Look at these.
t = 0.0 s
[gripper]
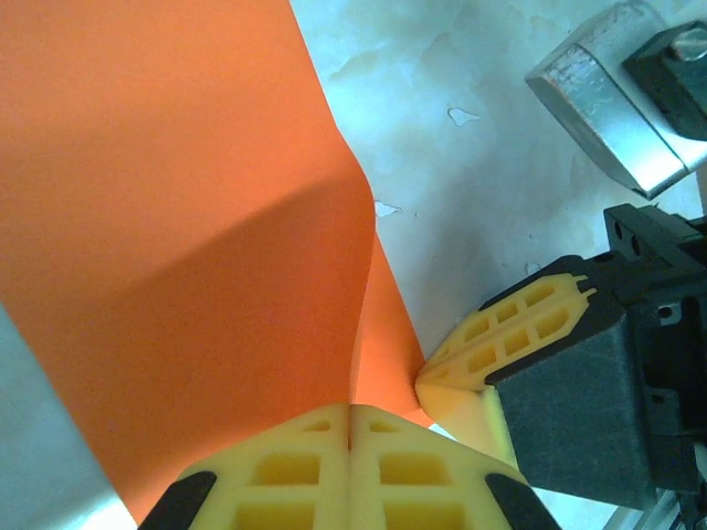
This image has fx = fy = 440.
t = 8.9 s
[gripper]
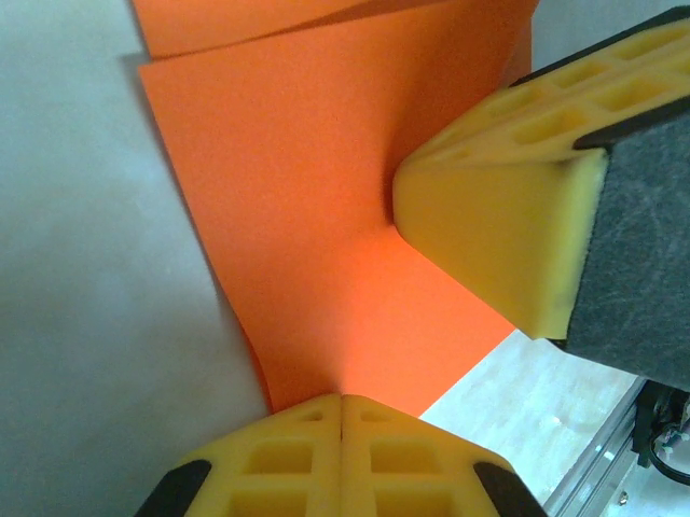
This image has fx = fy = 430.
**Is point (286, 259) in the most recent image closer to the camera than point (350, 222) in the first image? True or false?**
true

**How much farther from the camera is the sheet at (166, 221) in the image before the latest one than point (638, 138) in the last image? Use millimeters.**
58 mm

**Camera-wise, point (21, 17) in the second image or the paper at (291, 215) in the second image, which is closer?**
point (21, 17) in the second image

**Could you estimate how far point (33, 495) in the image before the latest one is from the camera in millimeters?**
96 mm

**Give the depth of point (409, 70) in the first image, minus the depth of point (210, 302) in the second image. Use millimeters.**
81 mm

